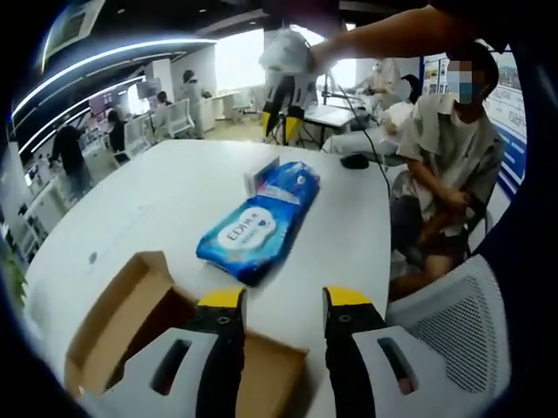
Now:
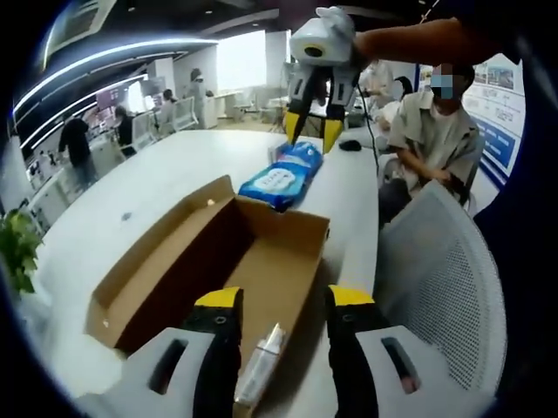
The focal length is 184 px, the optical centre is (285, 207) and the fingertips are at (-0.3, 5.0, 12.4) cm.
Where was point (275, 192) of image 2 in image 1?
[244, 256]
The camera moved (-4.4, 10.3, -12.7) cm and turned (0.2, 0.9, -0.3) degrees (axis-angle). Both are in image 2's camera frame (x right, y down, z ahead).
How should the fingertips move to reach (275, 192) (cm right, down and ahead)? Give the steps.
Match in image 1: (244, 256)
Lens distortion: small
With the camera's turn undone = (244, 256) rotated by (-0.2, -0.9, 0.3) degrees = (241, 257)
Shift in y = 257 - 192 = 65 px
Pixels from centre = 257 - 207 = 50 px
Depth = (focal length × move down - pixels from centre × move ahead) / shift = (184 × 10.3 - 50 × (-12.7)) / 65 = (1895.2 - (-635)) / 65 = 2530.2 / 65 = 38.9 cm
Right of the camera = (x - centre x) × depth / focal length = (275 - 285) × 38.9 / 184 = -2.1 cm
Down from the camera = (y - centre y) × depth / focal length = (192 - 207) × 38.9 / 184 = -3.2 cm
Offset = (right, down, depth) - fingertips = (-2.1, -3.2, 38.9) - (-0.3, 5.0, 12.4) = (-1.8, -8.2, 26.5) cm
Between the fingers? no
